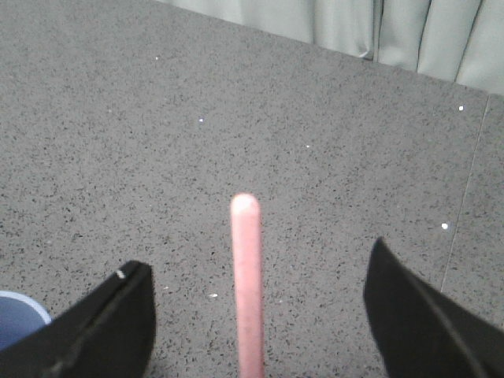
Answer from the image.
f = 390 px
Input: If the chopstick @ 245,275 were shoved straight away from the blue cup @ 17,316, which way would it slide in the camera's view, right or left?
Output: right
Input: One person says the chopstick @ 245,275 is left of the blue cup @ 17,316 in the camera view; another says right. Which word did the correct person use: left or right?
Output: right
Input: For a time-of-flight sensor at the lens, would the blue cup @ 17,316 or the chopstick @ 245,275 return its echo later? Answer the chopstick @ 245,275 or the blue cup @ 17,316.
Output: the blue cup
